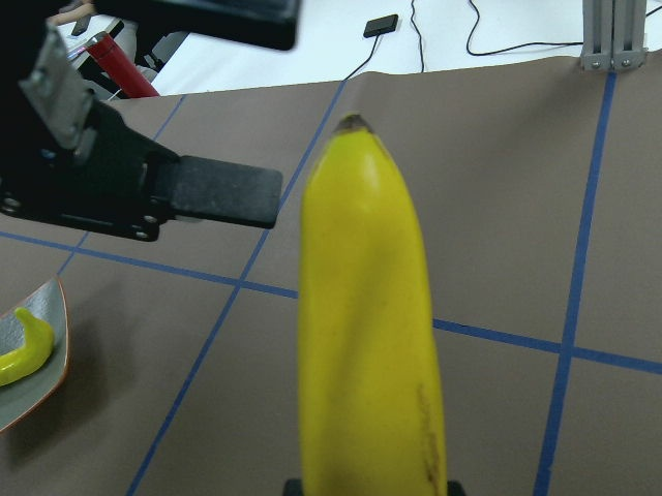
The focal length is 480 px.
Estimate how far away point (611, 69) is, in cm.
58.2
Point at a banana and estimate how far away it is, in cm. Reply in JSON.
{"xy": [370, 407], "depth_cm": 12.4}
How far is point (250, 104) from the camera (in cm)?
89.4
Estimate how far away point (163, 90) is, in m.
1.312
